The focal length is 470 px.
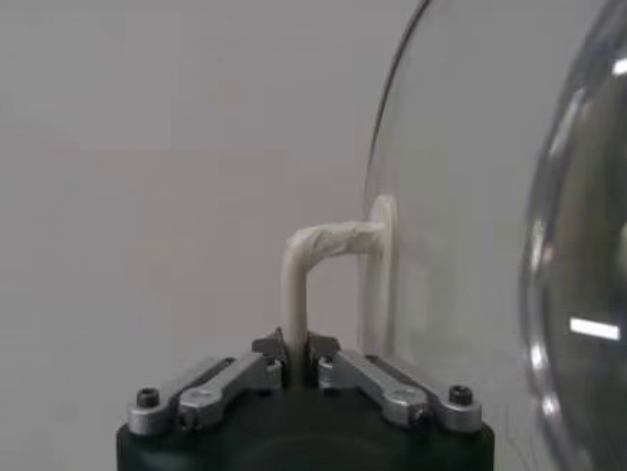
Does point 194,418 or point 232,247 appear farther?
point 232,247

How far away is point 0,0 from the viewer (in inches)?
18.98

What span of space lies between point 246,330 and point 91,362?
17.2cm

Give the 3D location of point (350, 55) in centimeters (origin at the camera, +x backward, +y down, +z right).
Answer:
(-49.9, -18.8, 3.7)

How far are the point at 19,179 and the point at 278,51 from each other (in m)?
0.314

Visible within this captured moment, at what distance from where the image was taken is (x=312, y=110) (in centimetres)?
49.9

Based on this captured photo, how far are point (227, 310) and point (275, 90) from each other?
23.8 cm

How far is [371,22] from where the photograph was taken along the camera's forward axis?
498 millimetres

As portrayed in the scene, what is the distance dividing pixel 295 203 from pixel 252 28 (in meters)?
0.191

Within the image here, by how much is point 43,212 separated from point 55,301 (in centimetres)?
9.8

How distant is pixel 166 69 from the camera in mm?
490

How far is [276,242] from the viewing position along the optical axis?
0.502 metres

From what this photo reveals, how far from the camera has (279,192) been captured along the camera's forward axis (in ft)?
1.641

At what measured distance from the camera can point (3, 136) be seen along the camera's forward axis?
0.485m

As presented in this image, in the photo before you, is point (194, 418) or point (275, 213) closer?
point (194, 418)

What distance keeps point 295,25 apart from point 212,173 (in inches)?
7.03

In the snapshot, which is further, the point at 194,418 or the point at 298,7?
the point at 298,7

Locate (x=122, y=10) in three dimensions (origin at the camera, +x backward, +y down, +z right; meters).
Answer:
(-0.486, -0.241, -0.205)

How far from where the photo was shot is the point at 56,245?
0.488 m

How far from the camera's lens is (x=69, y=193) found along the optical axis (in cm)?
48.9

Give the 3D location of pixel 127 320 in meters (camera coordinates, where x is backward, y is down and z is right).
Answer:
(-0.493, 0.092, -0.201)
